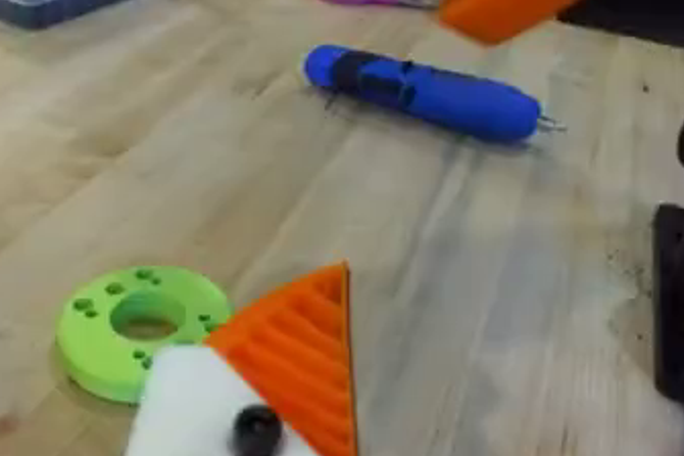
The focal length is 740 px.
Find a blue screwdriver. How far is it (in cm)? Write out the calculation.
Location: (419, 90)
Edges: (303, 63), (539, 122)
Size in the image = sqrt((539 - 303)**2 + (122 - 63)**2) = 243 px
True size ~ 20.8 cm
Depth = focal length * true size / size in the image = 740 * 20.8 / 243 = 63.3 cm
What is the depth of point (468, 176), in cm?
57.1
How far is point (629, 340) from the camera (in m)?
0.440
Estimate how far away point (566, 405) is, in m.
0.392
